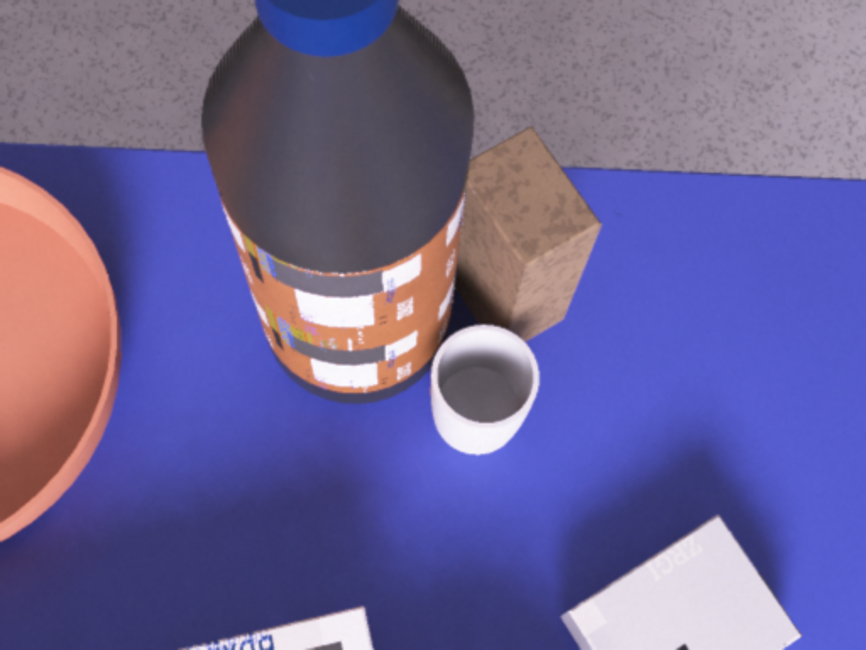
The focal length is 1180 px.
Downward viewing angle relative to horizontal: 71 deg
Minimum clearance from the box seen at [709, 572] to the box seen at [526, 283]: 8.8 centimetres
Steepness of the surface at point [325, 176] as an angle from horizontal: 64 deg
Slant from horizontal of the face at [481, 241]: 90 deg
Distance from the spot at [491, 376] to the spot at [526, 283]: 6.5 centimetres
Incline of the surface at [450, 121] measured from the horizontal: 64 deg
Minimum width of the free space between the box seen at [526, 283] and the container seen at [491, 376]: 0.5 centimetres
